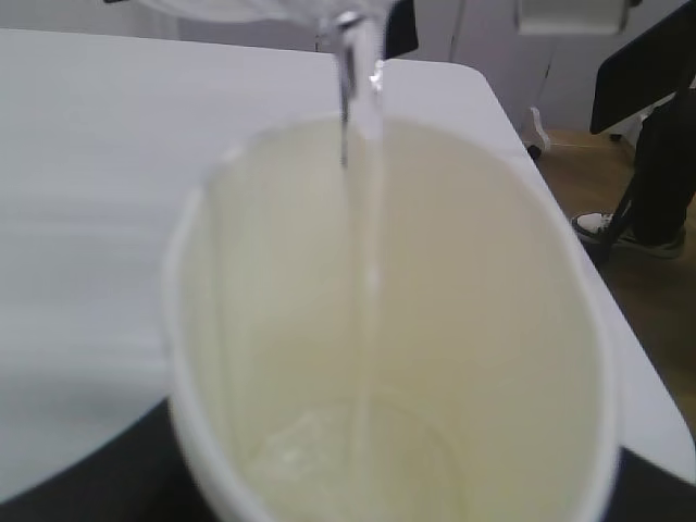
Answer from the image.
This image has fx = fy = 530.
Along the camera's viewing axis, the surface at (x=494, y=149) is 358mm out.
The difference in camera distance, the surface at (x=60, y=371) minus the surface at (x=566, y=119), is -1749mm.
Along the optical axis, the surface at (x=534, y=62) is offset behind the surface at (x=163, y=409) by 1689mm.
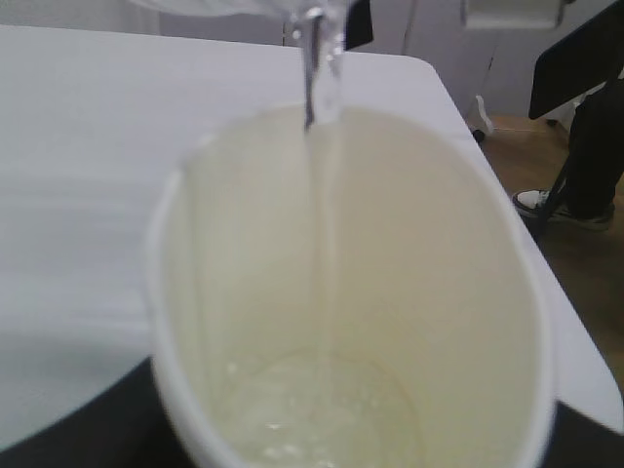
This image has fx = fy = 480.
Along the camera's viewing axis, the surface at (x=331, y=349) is 161mm out.
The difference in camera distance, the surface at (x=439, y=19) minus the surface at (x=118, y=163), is 1371mm.
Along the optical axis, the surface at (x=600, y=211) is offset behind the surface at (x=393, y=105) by 978mm.
